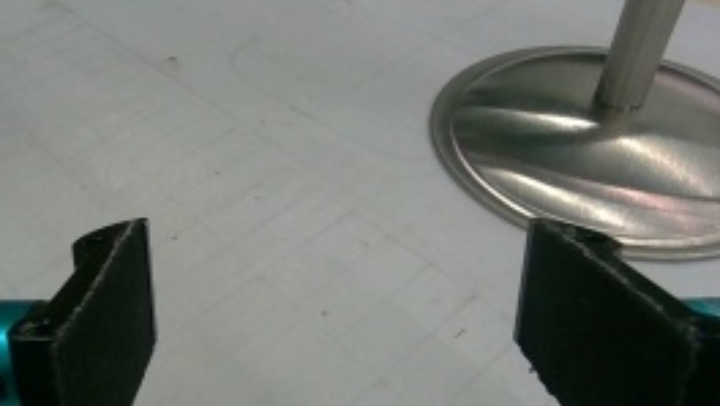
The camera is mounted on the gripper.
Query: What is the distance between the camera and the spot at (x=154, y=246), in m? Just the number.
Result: 0.222
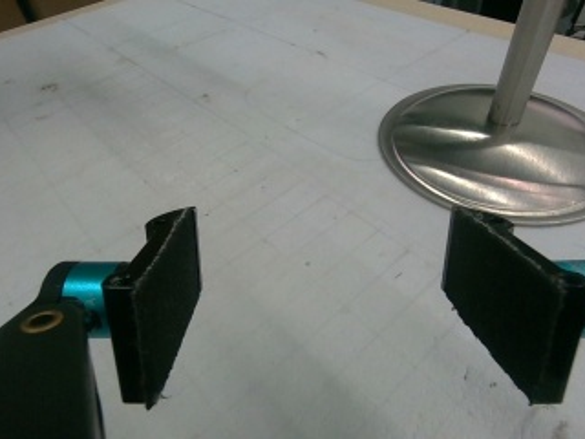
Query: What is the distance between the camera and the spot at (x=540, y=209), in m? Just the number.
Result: 0.214
